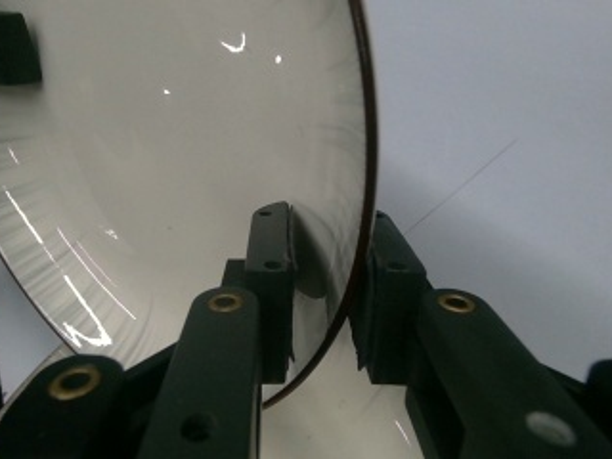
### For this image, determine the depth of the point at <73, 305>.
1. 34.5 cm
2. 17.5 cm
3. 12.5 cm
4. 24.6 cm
2.

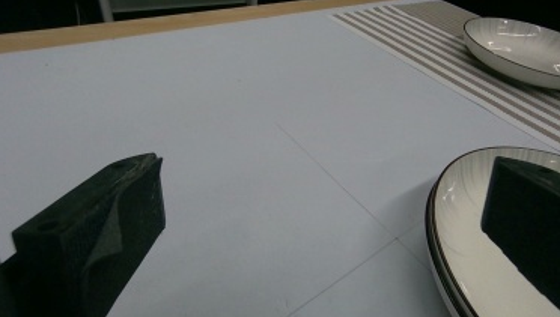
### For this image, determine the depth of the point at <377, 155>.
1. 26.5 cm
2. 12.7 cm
1.

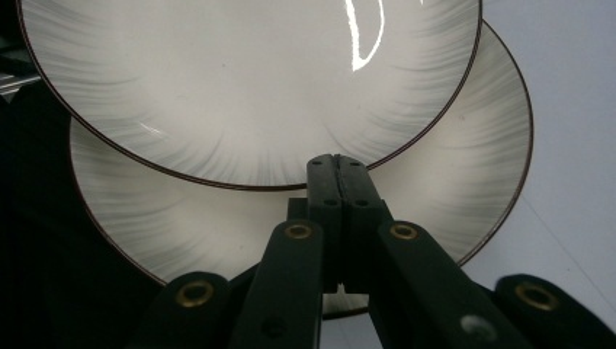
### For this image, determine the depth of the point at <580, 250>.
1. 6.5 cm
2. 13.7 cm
2.

